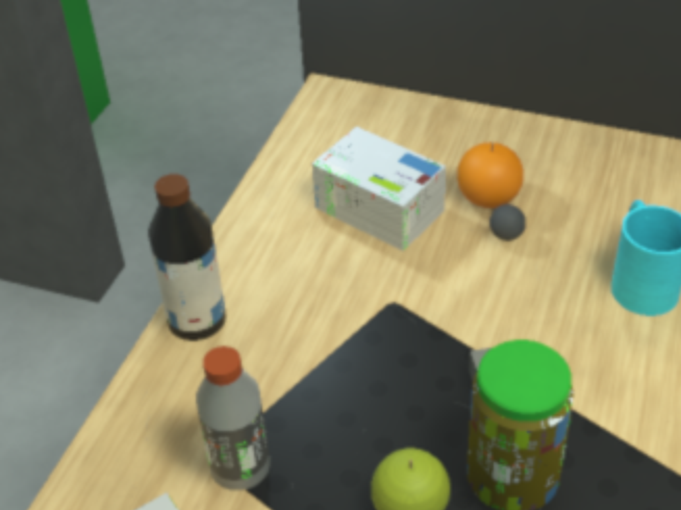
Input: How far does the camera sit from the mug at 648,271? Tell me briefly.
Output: About 101.8 cm.
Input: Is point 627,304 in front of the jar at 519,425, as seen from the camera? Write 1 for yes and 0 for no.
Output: 0
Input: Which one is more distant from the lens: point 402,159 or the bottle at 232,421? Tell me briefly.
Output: It would be point 402,159.
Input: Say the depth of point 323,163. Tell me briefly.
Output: Point 323,163 sits about 115.0 cm away.
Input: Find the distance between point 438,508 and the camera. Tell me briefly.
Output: It's about 87.2 cm away.
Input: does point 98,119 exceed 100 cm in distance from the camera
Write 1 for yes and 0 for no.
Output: 1
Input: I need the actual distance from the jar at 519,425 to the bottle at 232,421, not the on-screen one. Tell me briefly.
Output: The distance is about 23.0 cm.
